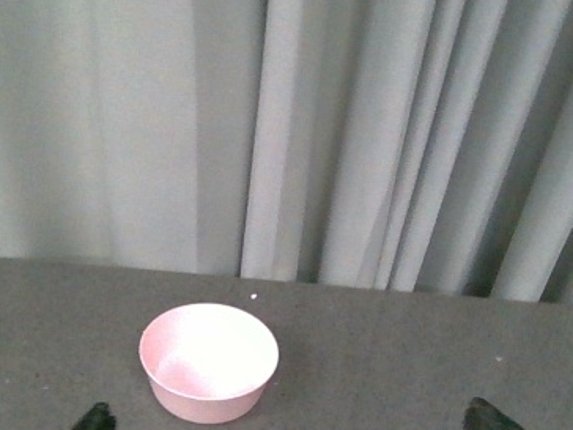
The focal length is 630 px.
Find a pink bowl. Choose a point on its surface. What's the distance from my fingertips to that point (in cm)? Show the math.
Where the fingertips would meet: pixel (284, 417), depth ≈ 10.0 cm
Pink bowl: pixel (208, 355), depth ≈ 59.8 cm
Forward = object depth - fingertip depth = 59.8 - 10.0 = 49.8 cm
Right of the fingertips ≈ -3.3 cm
Down from the fingertips ≈ 5.2 cm
Straight-line distance = sqrt(forward^2 + right^2 + down^2) = sqrt(49.8^2 + (-3.3)^2 + 5.2^2) = 50.2 cm
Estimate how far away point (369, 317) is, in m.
0.676
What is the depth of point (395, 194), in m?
0.638
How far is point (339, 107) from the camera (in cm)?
61.9
